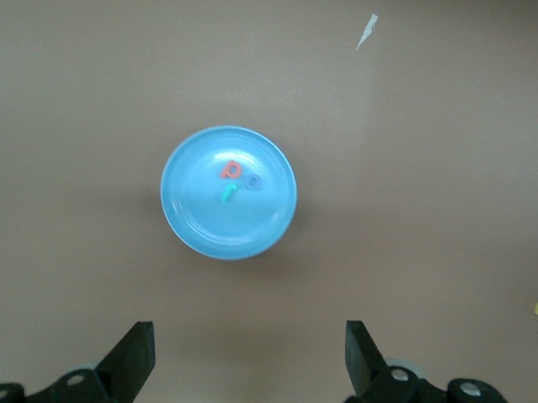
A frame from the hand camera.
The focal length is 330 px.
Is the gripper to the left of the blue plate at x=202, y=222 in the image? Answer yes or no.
No
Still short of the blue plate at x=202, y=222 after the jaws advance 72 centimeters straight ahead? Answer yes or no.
No
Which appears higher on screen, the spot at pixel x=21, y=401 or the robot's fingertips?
The robot's fingertips
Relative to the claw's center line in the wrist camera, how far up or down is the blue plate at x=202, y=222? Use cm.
0.6 centimeters up
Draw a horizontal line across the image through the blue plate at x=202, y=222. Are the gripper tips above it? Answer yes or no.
No
